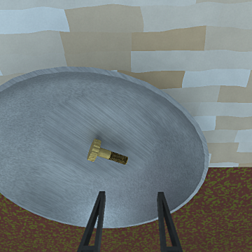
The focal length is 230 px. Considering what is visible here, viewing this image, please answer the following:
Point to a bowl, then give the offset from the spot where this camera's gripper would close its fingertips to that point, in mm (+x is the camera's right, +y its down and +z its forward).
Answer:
[59, 133], offset (-60, -25, 97)

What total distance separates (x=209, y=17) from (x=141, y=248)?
327 mm

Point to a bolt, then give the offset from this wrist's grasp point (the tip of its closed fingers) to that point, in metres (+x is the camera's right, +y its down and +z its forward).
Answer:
(104, 153), offset (-0.020, -0.008, 0.092)

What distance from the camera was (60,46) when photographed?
15.9 centimetres

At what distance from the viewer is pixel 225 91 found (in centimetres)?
17.4

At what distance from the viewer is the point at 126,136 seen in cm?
20.2

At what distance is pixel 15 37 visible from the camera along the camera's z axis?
0.517 feet

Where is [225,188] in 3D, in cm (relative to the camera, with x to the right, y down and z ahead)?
(10.9, 6.8, 25.0)

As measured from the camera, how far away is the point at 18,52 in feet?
0.538

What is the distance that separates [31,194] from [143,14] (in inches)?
7.20

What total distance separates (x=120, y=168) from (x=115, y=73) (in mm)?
122

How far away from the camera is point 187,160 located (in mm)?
190

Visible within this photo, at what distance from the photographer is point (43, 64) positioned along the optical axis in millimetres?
168

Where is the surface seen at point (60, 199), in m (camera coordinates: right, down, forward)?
(-0.065, 0.073, 0.236)

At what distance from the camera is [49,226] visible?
31.9 cm
